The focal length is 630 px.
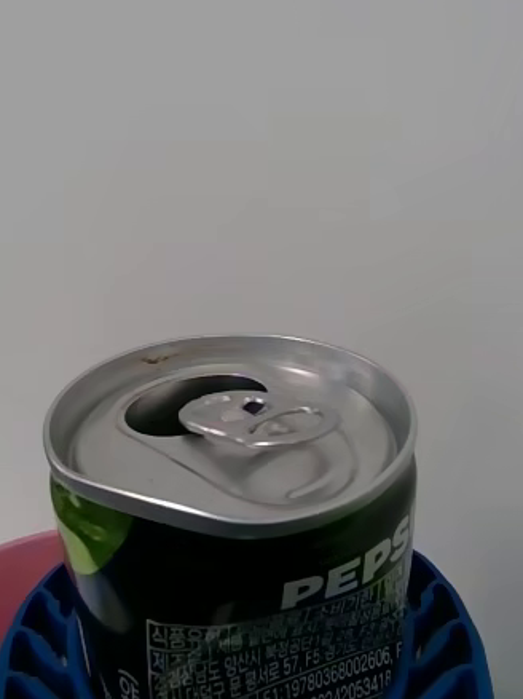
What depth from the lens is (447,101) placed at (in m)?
0.180

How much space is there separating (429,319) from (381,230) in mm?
33

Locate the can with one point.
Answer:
(236, 551)

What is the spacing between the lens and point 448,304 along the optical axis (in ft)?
0.653

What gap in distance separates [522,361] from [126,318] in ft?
0.635

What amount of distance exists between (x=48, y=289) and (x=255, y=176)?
17.6 centimetres

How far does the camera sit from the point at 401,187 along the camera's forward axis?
7.77 inches

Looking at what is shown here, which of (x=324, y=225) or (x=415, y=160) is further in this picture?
(x=324, y=225)

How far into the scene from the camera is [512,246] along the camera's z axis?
181mm

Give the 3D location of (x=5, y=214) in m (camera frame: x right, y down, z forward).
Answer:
(-0.151, -0.080, 0.364)

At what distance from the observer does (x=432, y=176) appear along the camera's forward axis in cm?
18.9

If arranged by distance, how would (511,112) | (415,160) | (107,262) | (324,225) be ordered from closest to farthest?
(511,112)
(415,160)
(324,225)
(107,262)

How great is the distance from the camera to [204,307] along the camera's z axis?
27.4cm

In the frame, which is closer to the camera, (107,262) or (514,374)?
(514,374)

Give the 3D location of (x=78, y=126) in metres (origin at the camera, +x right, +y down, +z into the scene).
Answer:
(-0.087, -0.106, 0.294)

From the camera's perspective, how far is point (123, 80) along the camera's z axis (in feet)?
0.869

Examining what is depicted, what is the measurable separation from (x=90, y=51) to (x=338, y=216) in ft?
0.479

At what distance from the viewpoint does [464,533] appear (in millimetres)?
222
